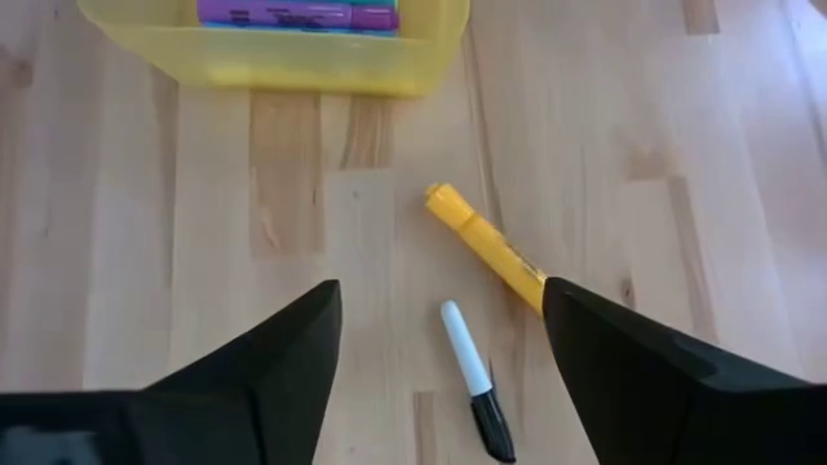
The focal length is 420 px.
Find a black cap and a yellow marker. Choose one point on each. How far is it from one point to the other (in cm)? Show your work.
Black cap: at (491, 424), depth ≈ 21.3 cm
Yellow marker: at (487, 246), depth ≈ 23.2 cm
Gap across the image ≈ 9.0 cm
Depth gap = 23.2 - 21.3 = 1.9 cm
Straight-line distance = √(gap across the image² + depth gap²) = √(9.0² + 1.9²) = 9.2 cm
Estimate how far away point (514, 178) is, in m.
0.251
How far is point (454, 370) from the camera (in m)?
0.229
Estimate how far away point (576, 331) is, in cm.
8.9
